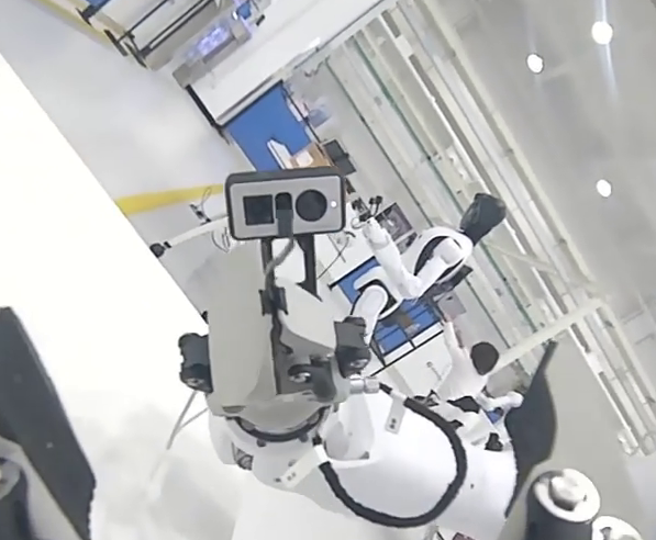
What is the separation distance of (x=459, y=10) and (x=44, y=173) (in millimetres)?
5608

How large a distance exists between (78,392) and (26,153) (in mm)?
292

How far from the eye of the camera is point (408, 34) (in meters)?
5.65

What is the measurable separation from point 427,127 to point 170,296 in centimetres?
558.5

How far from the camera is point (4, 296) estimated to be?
362 mm

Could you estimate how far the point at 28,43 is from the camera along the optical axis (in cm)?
276.6

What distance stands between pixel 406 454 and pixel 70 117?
113.54 inches

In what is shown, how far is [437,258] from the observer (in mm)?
2651

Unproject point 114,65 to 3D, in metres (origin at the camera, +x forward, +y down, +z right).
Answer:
(4.041, -1.576, -1.633)

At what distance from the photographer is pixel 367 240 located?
2.54 metres

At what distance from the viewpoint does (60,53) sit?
311.8 centimetres

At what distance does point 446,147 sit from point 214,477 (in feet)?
18.95

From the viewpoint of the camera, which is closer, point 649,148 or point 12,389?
point 12,389

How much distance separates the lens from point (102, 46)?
161.64 inches

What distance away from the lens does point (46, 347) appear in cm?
36.9

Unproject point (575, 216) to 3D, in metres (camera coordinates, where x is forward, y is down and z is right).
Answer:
(5.708, -0.543, 2.562)

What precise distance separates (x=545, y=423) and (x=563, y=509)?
22mm

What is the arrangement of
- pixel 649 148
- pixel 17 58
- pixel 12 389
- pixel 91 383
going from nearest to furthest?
pixel 12 389 → pixel 91 383 → pixel 17 58 → pixel 649 148

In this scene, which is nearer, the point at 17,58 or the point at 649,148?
the point at 17,58

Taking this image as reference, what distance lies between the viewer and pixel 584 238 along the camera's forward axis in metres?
5.76

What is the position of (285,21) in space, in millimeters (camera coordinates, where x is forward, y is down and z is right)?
(4600, -2094, -367)

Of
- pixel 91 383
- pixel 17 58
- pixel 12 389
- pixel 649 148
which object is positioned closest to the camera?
pixel 12 389
